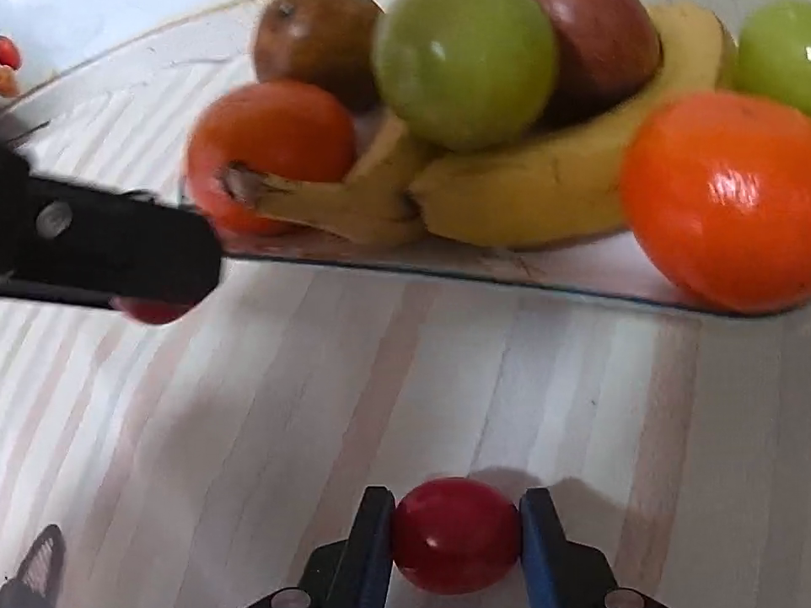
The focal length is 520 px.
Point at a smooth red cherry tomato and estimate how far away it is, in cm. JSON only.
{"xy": [456, 529], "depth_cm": 10.9}
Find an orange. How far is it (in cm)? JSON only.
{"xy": [737, 191], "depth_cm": 9.3}
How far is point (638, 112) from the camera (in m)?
0.142
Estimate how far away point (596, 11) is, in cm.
13.6
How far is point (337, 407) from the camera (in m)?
0.159
